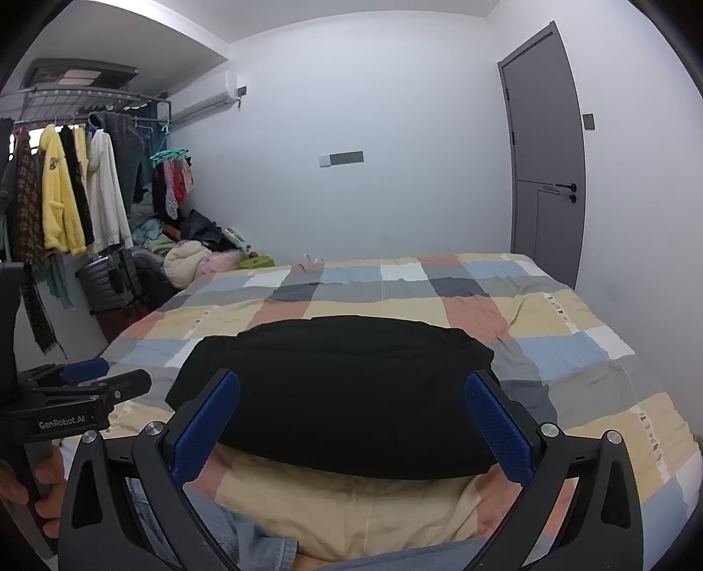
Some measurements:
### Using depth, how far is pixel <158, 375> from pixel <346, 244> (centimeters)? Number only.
182.2

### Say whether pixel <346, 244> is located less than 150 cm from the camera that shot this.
No

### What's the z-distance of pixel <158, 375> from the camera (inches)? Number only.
24.3

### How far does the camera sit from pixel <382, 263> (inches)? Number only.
48.7

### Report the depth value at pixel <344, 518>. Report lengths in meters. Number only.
0.287

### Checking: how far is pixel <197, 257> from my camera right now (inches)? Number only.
76.1

